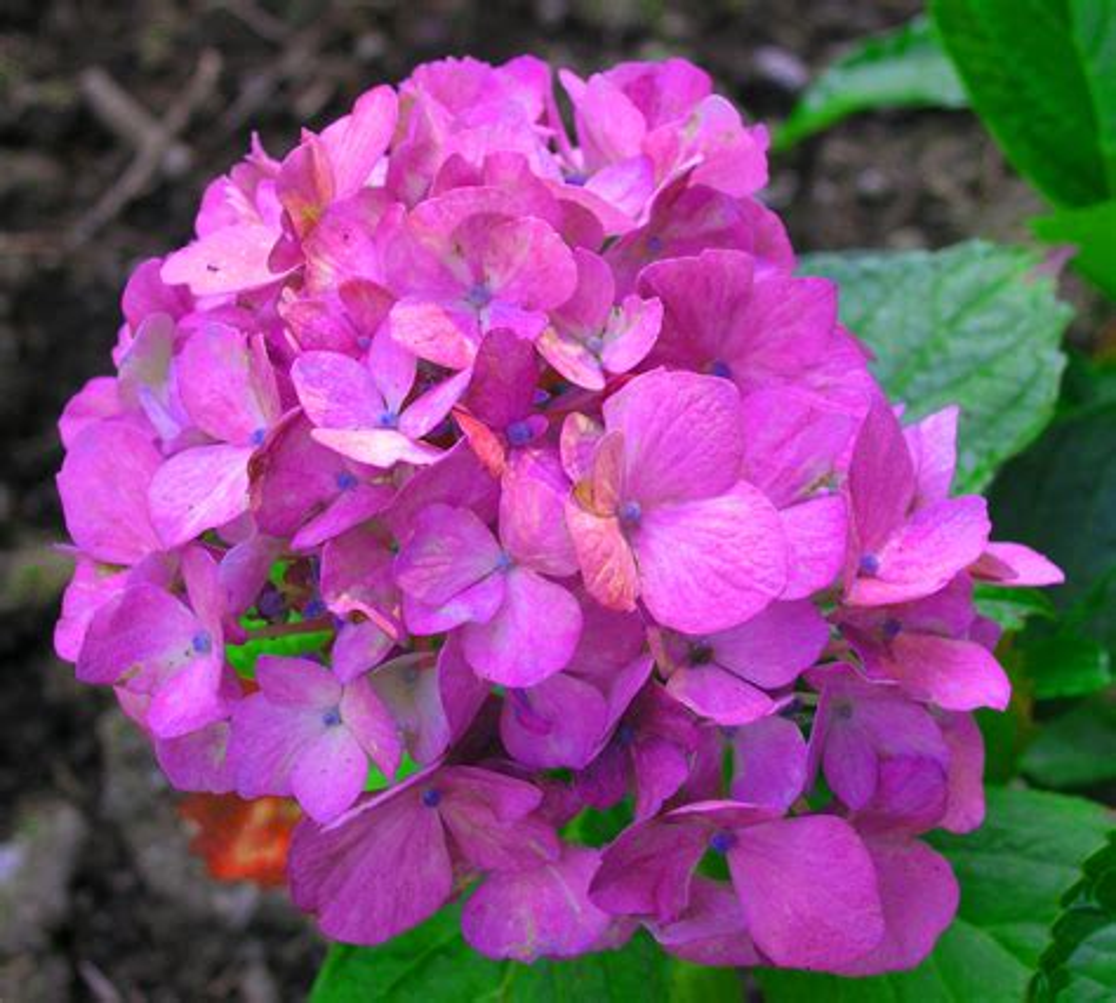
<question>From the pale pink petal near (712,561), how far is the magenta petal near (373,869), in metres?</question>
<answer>0.074 metres.</answer>
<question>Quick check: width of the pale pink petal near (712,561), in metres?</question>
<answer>0.021 metres.</answer>
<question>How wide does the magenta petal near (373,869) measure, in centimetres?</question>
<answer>2.5 centimetres.</answer>
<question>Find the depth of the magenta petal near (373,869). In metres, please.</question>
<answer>0.355 metres.</answer>
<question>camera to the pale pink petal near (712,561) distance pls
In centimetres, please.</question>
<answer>32.7 centimetres.</answer>
